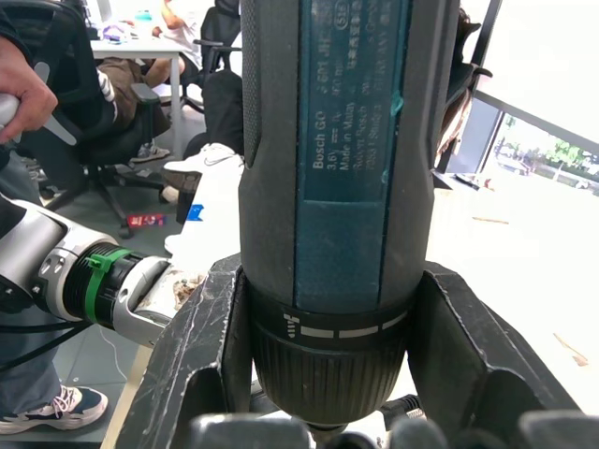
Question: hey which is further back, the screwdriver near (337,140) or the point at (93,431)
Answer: Looks like the point at (93,431).

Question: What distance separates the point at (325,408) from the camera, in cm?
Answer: The depth is 7.7 cm.

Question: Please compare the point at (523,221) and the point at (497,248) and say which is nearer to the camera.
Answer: The point at (497,248) sits closer.

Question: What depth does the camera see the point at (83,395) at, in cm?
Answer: Somewhere near 95.1 cm.

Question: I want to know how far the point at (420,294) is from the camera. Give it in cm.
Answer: Roughly 7.8 cm.

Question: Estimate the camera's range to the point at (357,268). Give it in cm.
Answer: Close to 6.2 cm.

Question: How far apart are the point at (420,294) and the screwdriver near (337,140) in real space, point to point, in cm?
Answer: Estimated: 4.0 cm.

